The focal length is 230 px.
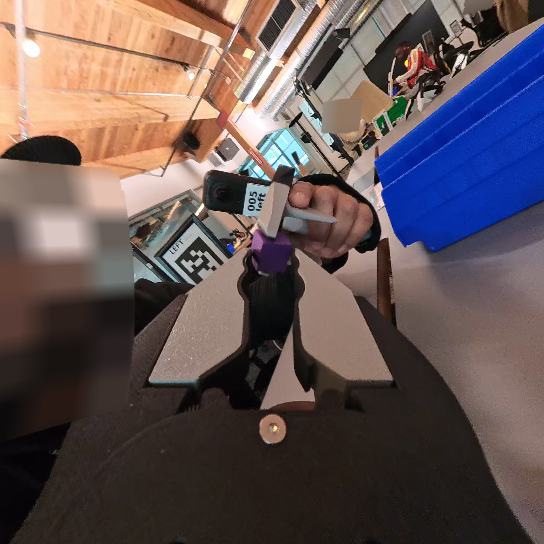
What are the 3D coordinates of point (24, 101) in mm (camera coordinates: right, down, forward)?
(-2021, -1398, 1865)

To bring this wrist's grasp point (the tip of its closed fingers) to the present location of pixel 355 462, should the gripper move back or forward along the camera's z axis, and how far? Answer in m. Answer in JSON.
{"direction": "back", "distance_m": 0.108}

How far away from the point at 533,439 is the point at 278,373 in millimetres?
241

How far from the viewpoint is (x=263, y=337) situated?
1.490 ft

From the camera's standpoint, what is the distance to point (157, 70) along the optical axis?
3344mm

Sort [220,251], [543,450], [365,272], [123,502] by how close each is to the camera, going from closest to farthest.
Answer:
1. [123,502]
2. [543,450]
3. [365,272]
4. [220,251]

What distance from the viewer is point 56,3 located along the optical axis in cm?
198.6

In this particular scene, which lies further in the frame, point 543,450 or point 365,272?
point 365,272

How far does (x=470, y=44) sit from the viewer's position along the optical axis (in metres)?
1.133

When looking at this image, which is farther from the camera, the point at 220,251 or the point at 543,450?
the point at 220,251

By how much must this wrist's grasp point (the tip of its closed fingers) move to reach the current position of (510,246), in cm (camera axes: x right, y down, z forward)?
(21.3, -0.9, 5.1)

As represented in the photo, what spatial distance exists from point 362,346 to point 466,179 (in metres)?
0.238

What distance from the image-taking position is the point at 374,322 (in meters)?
0.082

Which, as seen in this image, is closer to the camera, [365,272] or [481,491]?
[481,491]

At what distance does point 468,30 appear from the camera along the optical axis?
3.601m

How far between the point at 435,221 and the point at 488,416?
0.611 feet

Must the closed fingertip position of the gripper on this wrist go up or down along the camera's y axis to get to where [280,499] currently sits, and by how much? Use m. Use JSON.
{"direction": "down", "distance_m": 0.055}

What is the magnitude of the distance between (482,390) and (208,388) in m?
0.173

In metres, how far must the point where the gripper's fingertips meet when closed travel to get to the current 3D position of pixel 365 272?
0.242

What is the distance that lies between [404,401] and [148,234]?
16.682 feet

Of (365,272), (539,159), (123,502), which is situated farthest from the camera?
(365,272)

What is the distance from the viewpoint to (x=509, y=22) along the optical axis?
2.583 m

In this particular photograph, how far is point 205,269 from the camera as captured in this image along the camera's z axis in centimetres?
87.3

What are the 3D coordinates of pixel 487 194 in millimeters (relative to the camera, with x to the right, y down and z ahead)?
(208, -75, 220)

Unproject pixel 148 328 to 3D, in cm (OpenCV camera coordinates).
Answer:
(-4.3, 1.9, 7.9)

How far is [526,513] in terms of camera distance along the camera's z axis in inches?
3.91

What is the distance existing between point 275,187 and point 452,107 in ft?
1.171
